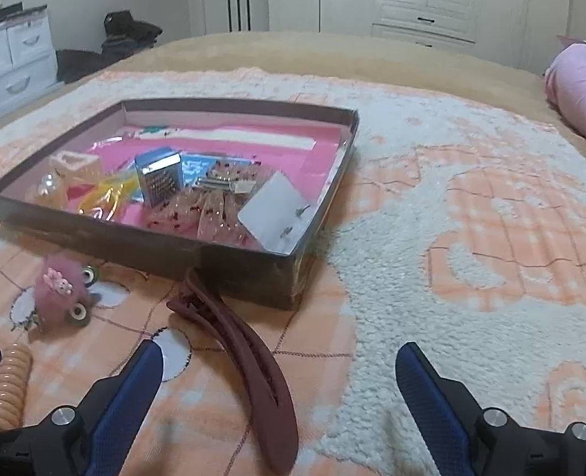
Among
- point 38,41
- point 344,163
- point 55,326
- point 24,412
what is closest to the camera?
point 24,412

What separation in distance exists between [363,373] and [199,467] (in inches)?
3.26

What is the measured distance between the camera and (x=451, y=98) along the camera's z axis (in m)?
0.54

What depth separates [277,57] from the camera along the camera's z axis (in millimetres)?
796

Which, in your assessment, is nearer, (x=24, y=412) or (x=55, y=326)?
(x=24, y=412)

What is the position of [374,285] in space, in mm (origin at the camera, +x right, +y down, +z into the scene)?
(46, 27, 189)

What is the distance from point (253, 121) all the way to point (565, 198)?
35.6 cm

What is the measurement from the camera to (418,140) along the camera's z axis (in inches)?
13.80

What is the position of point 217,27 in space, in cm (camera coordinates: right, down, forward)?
(-72.3, -212.4, 289.4)

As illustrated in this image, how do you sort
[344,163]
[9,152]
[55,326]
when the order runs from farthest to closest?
[9,152], [344,163], [55,326]

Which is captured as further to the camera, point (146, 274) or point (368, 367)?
point (146, 274)

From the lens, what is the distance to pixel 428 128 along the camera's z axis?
0.38 metres

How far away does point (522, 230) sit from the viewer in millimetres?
236

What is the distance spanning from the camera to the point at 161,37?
2.54 meters

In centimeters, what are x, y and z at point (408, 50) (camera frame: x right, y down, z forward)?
(43.7, -70.7, 109.8)

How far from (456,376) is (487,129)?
411 millimetres

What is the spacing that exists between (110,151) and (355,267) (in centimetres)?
30.8

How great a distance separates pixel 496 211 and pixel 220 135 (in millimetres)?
286

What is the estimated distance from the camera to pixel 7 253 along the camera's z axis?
0.21 m

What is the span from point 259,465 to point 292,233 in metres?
0.14

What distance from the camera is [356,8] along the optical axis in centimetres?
211.3

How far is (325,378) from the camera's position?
0.14 meters

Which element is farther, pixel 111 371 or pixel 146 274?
pixel 146 274
